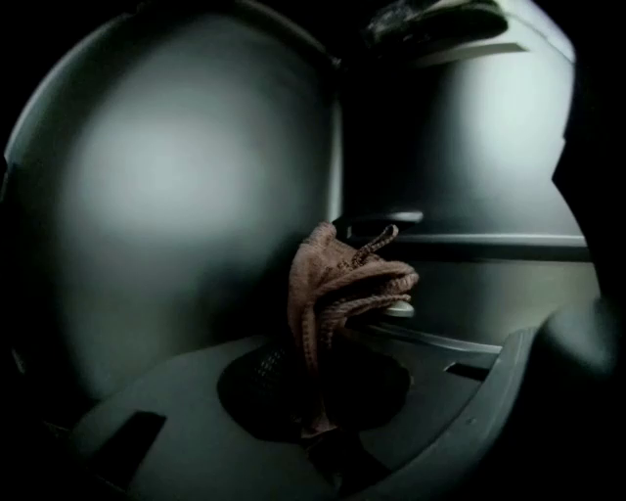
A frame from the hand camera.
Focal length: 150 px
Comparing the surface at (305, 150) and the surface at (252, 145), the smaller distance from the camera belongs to the surface at (252, 145).
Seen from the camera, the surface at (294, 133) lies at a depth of 0.125 meters.
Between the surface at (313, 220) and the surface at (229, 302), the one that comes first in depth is the surface at (229, 302).
